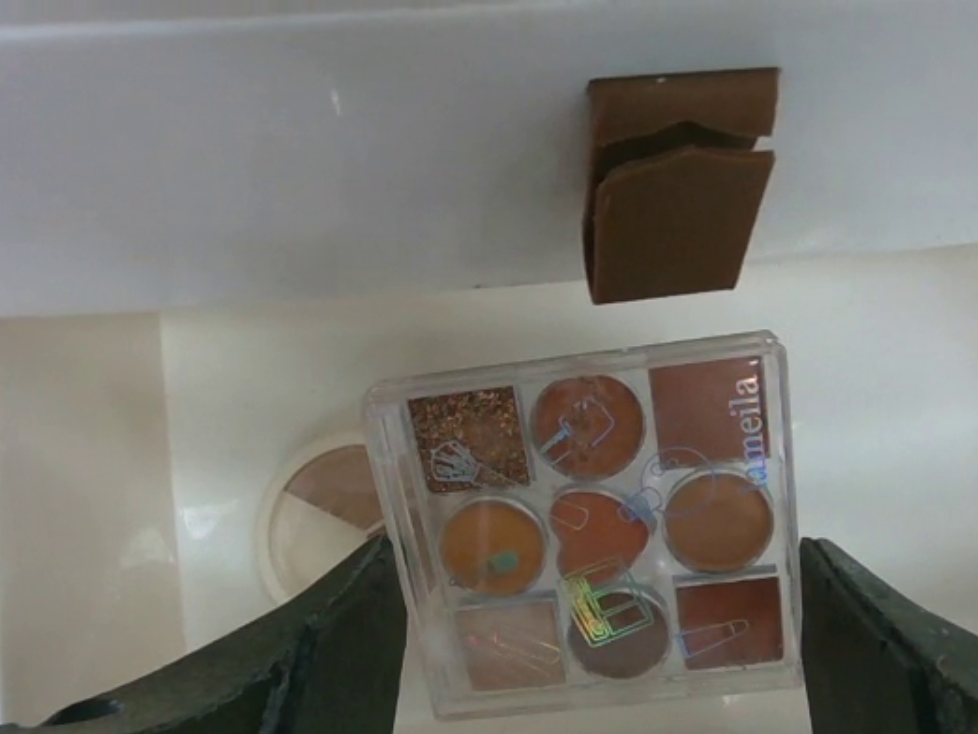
(1) Viewed upside down, would the eyeshadow palette look higher in the photo than the brown clip?
Solution: yes
(2) I want a half-size crop that excludes the brown clip. Which half do I discard, right or left?
Solution: right
(3) As a diptych made by cutting this image in two, which panel omits the brown clip, left or right?
Solution: left
